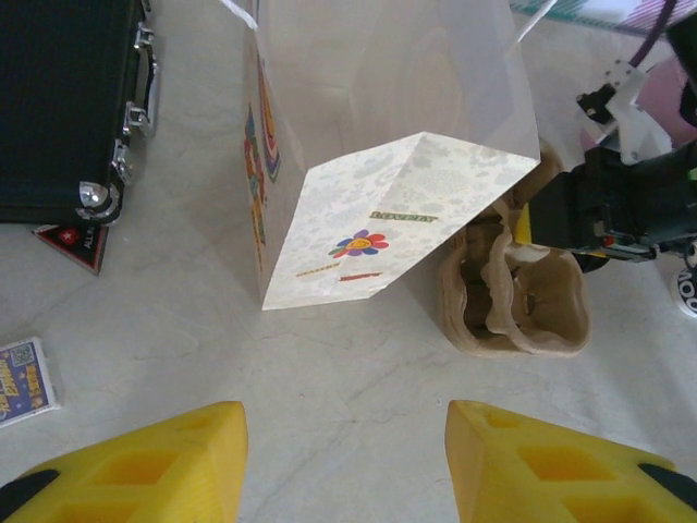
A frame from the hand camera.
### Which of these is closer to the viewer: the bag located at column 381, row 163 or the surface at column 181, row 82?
I'd say the bag located at column 381, row 163.

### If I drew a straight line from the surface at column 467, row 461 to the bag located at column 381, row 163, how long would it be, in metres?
My estimate is 0.134 m.

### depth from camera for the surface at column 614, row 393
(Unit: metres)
That's 0.473 m.

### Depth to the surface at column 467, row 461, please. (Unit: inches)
It's about 3.2 in away.

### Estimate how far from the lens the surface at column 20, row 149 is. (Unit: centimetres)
Maybe 32.8 cm.

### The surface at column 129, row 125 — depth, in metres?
Its depth is about 0.385 m.

